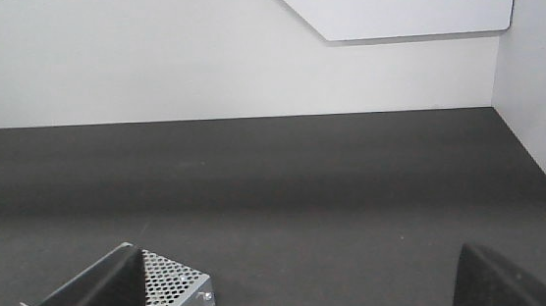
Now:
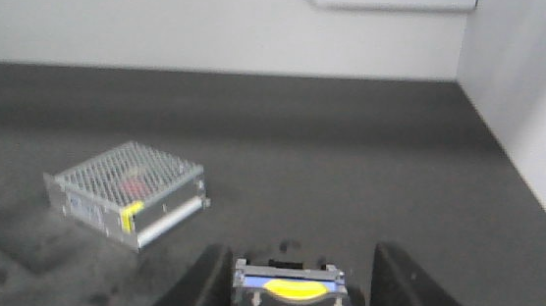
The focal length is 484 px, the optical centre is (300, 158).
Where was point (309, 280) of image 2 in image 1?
out of view
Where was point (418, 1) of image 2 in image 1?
[443, 25]
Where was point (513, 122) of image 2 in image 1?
out of view
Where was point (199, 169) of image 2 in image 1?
[205, 278]
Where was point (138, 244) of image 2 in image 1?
out of view
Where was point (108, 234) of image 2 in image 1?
out of view
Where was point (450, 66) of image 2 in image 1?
[484, 91]
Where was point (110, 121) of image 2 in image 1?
[107, 200]
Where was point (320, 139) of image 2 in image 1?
[346, 204]
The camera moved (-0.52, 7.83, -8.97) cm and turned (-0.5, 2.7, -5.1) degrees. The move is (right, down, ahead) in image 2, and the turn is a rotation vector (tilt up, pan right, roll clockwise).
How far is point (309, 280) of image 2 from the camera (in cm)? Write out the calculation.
Match in image 1: out of view, so can't triangulate
Depth ≈ 12.2 cm
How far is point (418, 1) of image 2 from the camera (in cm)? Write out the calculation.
Match in image 1: (443, 25)
Lens distortion: small
With the camera's turn undone = (443, 25) rotated by (0.5, -2.7, 5.1) degrees = (430, 34)
Disparity in y = 34 - 1 = 33 px
Pixels from centre = 34 - 158 = -124 px
Depth = (focal length × move down - pixels from centre × move ahead) / disparity = (484 × 7.83 - (-124) × (-8.97)) / 33 = (3789.72 - 1112.28) / 33 = 2677.44 / 33 = 81.1 cm
